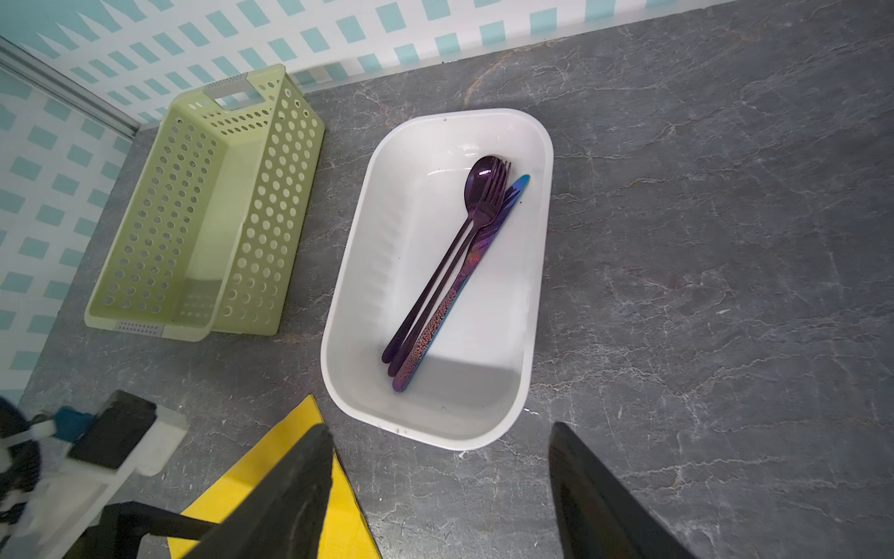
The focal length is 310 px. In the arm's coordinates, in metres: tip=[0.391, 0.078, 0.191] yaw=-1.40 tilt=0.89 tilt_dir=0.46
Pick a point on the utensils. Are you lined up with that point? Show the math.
Utensils: at (468, 267)
Where the gripper would land if lowered straight down: (496, 421)
Offset right in the picture: about -0.026 m
Offset up in the picture: about 0.120 m
Picture right, in the arm's axes = (cos(yaw), sin(yaw)) = (cos(-1.40), sin(-1.40)) = (0.170, -0.985)
Picture up, in the arm's axes = (-sin(yaw), cos(yaw)) = (0.985, 0.170)
Move = offset right * picture right + offset up * picture up = -0.026 * (0.170, -0.985) + 0.120 * (0.985, 0.170) = (0.114, 0.046) m
Goal = tip + move = (0.391, 0.078) + (0.114, 0.046) = (0.505, 0.124) m
Length of the move = sqrt(0.114^2 + 0.046^2) = 0.123 m
Lined up (within 0.02 m)? 0.123 >= 0.02, so no
